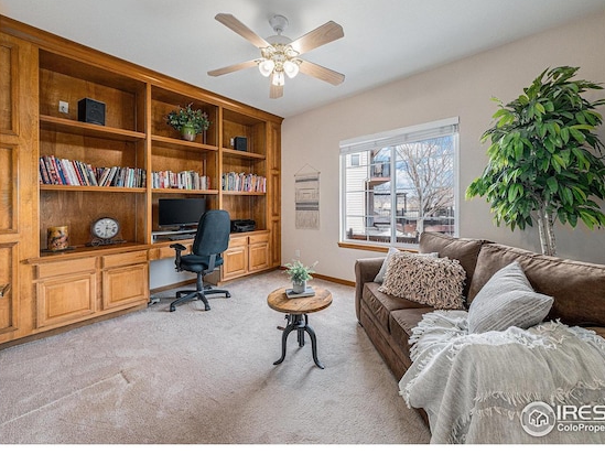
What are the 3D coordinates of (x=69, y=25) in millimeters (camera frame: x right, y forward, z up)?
(-1956, 2427, 1693)

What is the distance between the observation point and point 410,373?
4.62 ft

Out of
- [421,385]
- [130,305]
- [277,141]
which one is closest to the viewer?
[421,385]

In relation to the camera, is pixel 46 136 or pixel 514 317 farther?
pixel 46 136

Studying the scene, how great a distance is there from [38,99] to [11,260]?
1.40 meters

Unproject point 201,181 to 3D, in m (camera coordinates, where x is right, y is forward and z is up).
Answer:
(-1.42, 4.07, 0.64)

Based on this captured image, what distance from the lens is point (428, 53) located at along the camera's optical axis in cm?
289

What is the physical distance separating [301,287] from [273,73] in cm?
182

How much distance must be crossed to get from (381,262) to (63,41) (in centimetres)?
353

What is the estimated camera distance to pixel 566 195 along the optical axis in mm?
1933

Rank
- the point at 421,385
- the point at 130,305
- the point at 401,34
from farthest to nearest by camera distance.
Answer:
the point at 130,305
the point at 401,34
the point at 421,385

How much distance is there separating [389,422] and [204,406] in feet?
3.39

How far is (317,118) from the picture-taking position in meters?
4.51

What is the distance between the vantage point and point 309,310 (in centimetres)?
195

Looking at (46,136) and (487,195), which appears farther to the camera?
(46,136)

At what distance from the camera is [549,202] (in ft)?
6.82

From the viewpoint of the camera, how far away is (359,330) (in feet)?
8.88

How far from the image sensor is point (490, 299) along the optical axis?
1509 mm

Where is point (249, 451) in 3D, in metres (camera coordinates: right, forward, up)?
(-0.20, 1.11, -0.84)

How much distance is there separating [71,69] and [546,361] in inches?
170

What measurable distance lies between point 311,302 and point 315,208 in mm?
2662

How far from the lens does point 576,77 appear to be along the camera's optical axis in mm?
2452

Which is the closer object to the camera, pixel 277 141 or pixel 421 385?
pixel 421 385
